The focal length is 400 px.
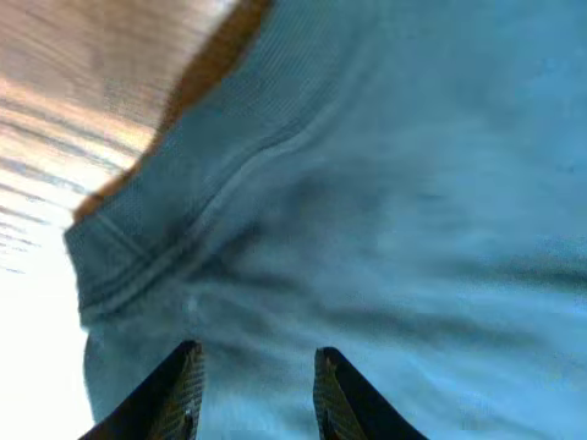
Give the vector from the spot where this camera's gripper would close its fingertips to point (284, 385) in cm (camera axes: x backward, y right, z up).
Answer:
(-5.4, 0.5, -2.8)

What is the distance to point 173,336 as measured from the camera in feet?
0.427

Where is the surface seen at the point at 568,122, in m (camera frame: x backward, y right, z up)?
(-0.125, 0.082, 0.029)

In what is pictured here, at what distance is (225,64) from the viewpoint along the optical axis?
10.0 cm

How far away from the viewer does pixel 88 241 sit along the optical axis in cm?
11.1

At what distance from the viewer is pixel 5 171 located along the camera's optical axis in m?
0.099

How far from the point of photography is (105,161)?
0.338 ft

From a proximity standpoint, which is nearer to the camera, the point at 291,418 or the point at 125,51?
the point at 125,51

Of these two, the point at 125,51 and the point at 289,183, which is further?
the point at 289,183

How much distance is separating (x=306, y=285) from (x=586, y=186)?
0.097 meters

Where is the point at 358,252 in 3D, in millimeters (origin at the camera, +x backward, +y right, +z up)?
(-131, 21, -10)

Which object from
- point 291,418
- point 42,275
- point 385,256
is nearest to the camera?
point 42,275

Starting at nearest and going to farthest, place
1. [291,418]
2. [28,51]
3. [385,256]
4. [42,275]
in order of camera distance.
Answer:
[28,51] < [42,275] < [385,256] < [291,418]

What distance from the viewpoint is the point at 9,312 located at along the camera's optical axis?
11.5 cm

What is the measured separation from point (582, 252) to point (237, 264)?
122 millimetres

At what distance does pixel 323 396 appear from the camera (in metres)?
0.085

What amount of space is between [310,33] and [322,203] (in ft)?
0.154

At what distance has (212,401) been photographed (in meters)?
0.145

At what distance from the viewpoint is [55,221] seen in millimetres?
107

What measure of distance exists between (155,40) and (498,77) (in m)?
0.093

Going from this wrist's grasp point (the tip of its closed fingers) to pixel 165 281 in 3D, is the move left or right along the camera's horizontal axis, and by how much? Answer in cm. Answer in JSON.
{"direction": "left", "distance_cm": 3.1}

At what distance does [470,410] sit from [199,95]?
16.6 cm

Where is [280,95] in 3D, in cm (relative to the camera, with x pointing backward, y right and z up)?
(-10.5, -0.4, 3.3)

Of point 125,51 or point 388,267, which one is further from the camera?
point 388,267

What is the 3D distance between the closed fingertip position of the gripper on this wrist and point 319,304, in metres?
0.045

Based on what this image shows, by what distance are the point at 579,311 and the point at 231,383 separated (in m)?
0.135

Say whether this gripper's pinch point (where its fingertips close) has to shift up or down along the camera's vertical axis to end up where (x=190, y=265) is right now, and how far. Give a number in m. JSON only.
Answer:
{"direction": "up", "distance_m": 0.020}
